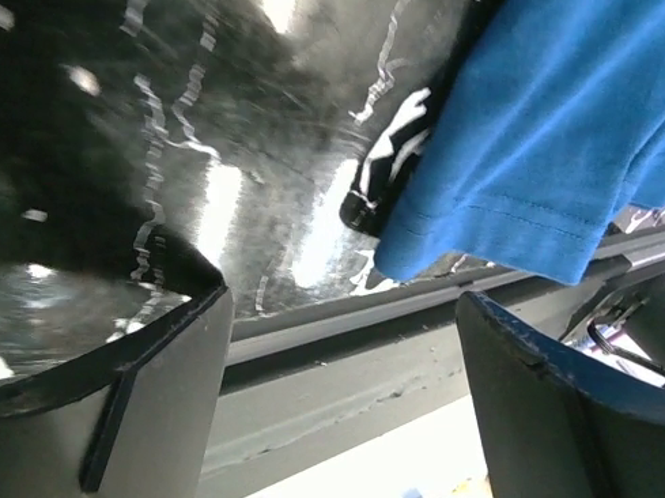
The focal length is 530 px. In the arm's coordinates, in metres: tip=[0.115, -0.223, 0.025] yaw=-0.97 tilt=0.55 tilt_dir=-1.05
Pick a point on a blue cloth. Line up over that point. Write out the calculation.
Blue cloth: pixel (633, 51)
Going straight down, the gripper lands at: (309, 254)
Gap right in the image ≈ 0.100 m
Gap up in the image ≈ 0.044 m
Image right, in the arm's axes = (cos(yaw), sin(yaw)) = (cos(-0.97), sin(-0.97)) = (0.565, -0.825)
Image up, in the arm's axes = (-sin(yaw), cos(yaw)) = (0.825, 0.565)
Move = gap right × image right + gap up × image up = 0.100 × (0.565, -0.825) + 0.044 × (0.825, 0.565) = (0.093, -0.058) m
Target = tip + move = (0.115, -0.223) + (0.093, -0.058) = (0.208, -0.281) m
Length of the move = √(0.093² + (-0.058)²) = 0.110 m
Lined up already (within 0.02 m)? 0.110 ≥ 0.02, so no
